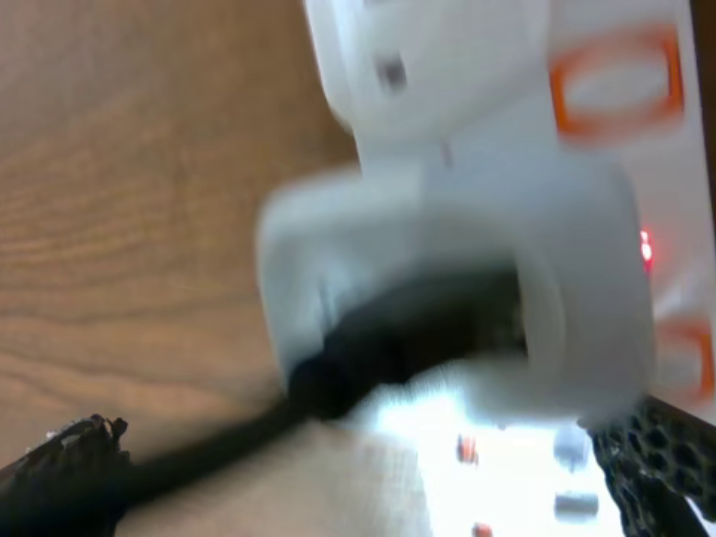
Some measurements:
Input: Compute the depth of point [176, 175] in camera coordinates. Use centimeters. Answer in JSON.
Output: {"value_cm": 17.2}
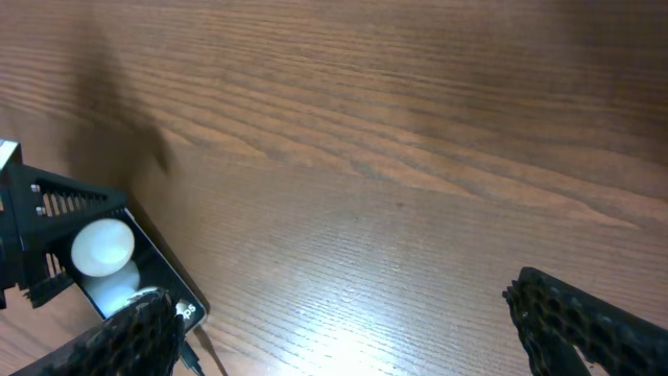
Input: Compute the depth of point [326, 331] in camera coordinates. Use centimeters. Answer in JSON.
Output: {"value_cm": 28.6}
